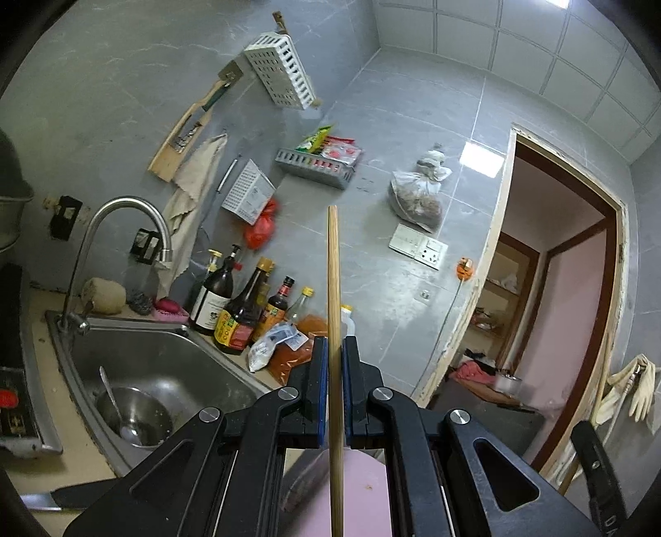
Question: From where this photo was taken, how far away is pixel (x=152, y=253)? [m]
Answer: 0.476 m

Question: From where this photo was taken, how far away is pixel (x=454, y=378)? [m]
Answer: 1.324 m

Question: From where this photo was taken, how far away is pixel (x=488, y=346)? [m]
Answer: 1.800 m

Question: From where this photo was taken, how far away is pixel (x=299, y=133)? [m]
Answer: 0.830 m

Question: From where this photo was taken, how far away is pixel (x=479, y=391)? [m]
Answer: 1.051 m

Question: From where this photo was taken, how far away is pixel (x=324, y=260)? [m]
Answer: 0.802 m

